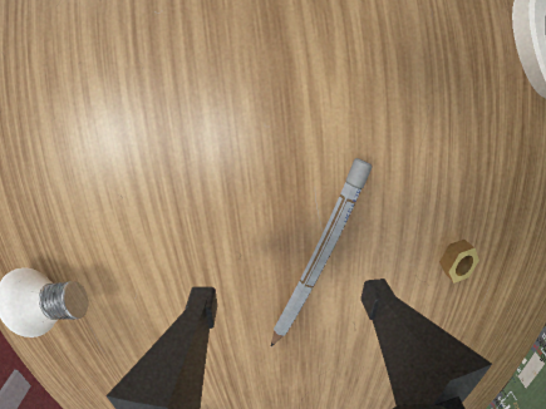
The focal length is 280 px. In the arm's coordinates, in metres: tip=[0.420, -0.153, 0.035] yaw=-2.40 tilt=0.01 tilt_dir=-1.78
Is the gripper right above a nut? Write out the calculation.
Nut: pixel (455, 255)
Spot straight below the gripper: (282, 246)
Error right in the image ~ 0.119 m
Error up in the image ~ -0.010 m
Image right, in the arm's axes = (cos(yaw), sin(yaw)) = (cos(-2.40), sin(-2.40)) = (-0.737, -0.675)
Image up, in the arm's axes = (-sin(yaw), cos(yaw)) = (0.675, -0.737)
Move = error right * image right + error up * image up = 0.119 * (-0.737, -0.675) + (-0.010) * (0.675, -0.737) = (-0.094, -0.073) m
Target = tip + move = (0.420, -0.153) + (-0.094, -0.073) = (0.326, -0.226) m
Length of the move = sqrt((-0.094)**2 + (-0.073)**2) = 0.119 m
Lined up (within 0.02 m)? 0.119 >= 0.02, so no
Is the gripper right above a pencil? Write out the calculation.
Pencil: pixel (324, 246)
Spot straight below the gripper: (282, 246)
Error right in the image ~ 0.022 m
Error up in the image ~ 0.005 m
Image right, in the arm's axes = (cos(yaw), sin(yaw)) = (cos(-2.40), sin(-2.40)) = (-0.737, -0.675)
Image up, in the arm's axes = (-sin(yaw), cos(yaw)) = (0.675, -0.737)
Move = error right * image right + error up * image up = 0.022 * (-0.737, -0.675) + 0.005 * (0.675, -0.737) = (-0.013, -0.019) m
Target = tip + move = (0.420, -0.153) + (-0.013, -0.019) = (0.407, -0.172) m
Length of the move = sqrt((-0.013)**2 + (-0.019)**2) = 0.023 m
Lined up (within 0.02 m)? 0.023 >= 0.02, so no
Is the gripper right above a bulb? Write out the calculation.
Bulb: pixel (38, 301)
Spot straight below the gripper: (282, 246)
Error right in the image ~ -0.158 m
Error up in the image ~ -0.023 m
Image right, in the arm's axes = (cos(yaw), sin(yaw)) = (cos(-2.40), sin(-2.40)) = (-0.737, -0.675)
Image up, in the arm's axes = (-sin(yaw), cos(yaw)) = (0.675, -0.737)
Move = error right * image right + error up * image up = -0.158 * (-0.737, -0.675) + (-0.023) * (0.675, -0.737) = (0.101, 0.124) m
Target = tip + move = (0.420, -0.153) + (0.101, 0.124) = (0.521, -0.029) m
Length of the move = sqrt(0.101**2 + 0.124**2) = 0.160 m
Lined up (within 0.02 m)? 0.160 >= 0.02, so no
